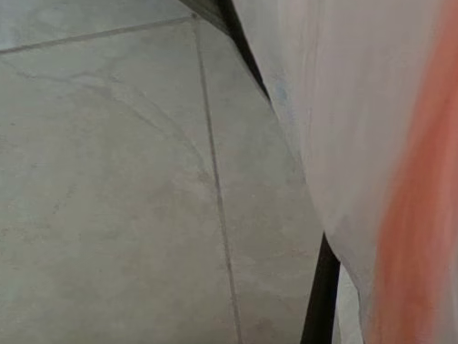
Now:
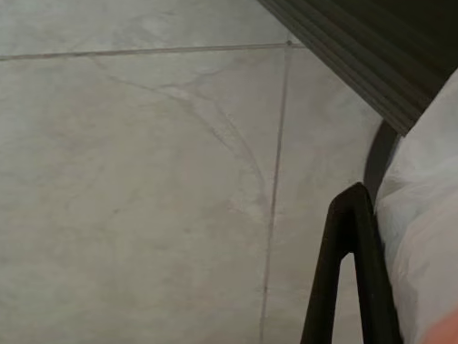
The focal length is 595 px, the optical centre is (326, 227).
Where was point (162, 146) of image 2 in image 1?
[88, 135]
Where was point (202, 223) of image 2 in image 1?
[147, 208]
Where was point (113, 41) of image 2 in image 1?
[13, 37]
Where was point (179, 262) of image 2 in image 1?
[133, 250]
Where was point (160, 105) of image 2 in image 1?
[76, 94]
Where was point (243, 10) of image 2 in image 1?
out of view
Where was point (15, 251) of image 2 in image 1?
out of view
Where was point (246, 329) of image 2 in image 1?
[219, 310]
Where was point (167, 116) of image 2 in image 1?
[86, 105]
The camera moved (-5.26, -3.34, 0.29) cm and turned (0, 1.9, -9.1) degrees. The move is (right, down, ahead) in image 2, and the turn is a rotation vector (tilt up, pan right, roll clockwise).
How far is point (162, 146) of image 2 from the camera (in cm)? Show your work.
Match in image 1: (88, 135)
Lens distortion: small
Without the rotation = (88, 135) rotated by (0, -1.9, 9.1) degrees = (83, 95)
Parallax in x = 83 - 162 = -79 px
Pixels from centre = 83 - 326 = -243 px
Depth = (focal length * move right - pixels from centre * move ahead) / parallax = (595 * (-5.26) - (-243) * 0.29) / (-79) = (-3129.7 - (-70.47)) / (-79) = -3059.23 / (-79) = 38.7 cm
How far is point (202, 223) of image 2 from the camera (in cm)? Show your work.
Match in image 1: (147, 208)
Lens distortion: small
Without the rotation = (147, 208) rotated by (0, -1.9, 9.1) degrees = (131, 178)
Parallax in x = 131 - 202 = -71 px
Pixels from centre = 131 - 326 = -195 px
Depth = (focal length * move right - pixels from centre * move ahead) / parallax = (595 * (-5.26) - (-195) * 0.29) / (-71) = (-3129.7 - (-56.55)) / (-71) = -3073.15 / (-71) = 43.3 cm
